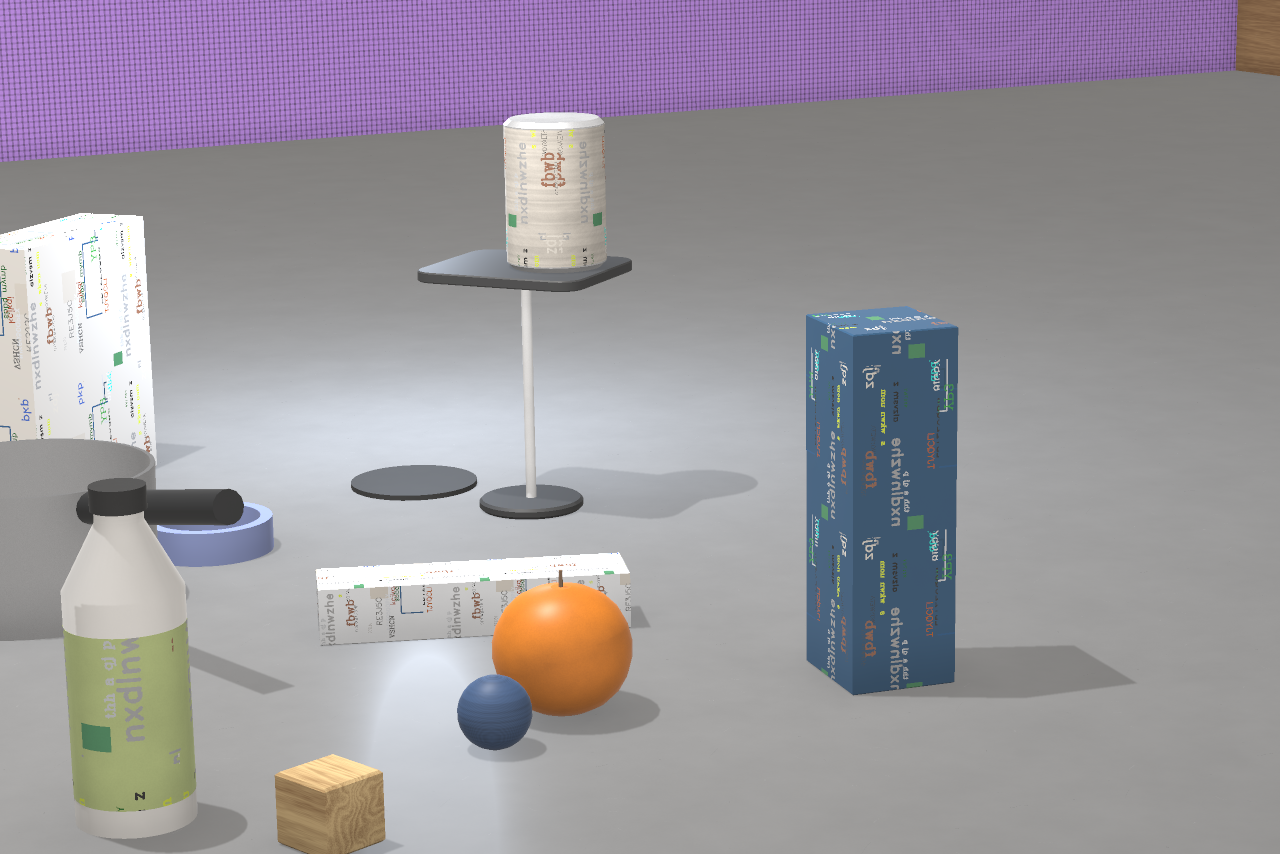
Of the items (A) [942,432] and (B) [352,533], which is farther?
(B) [352,533]

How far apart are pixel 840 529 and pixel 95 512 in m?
0.458

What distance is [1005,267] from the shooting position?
3104mm

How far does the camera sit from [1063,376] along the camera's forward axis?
253.4 cm

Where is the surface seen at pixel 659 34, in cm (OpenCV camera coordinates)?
(3.2, -65.0, 458.8)

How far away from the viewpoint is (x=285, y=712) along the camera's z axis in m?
1.644

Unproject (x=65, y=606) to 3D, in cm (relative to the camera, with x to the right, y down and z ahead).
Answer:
(-29.8, 9.3, 143.6)

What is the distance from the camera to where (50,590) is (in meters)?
1.789

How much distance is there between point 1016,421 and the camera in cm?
235.9

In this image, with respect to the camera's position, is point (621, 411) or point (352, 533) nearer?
point (352, 533)

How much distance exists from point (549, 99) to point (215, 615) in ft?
9.068

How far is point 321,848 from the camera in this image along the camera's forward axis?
1.413 m

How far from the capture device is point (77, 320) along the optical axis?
2126 mm

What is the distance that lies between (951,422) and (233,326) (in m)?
1.339

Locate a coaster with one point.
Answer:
[414,482]

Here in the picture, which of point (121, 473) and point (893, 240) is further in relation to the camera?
point (893, 240)

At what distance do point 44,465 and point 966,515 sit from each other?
67.2 centimetres

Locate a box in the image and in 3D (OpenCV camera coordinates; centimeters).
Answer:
(448,595), at (-12.3, 10.8, 177.5)

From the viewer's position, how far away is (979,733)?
158.9 centimetres
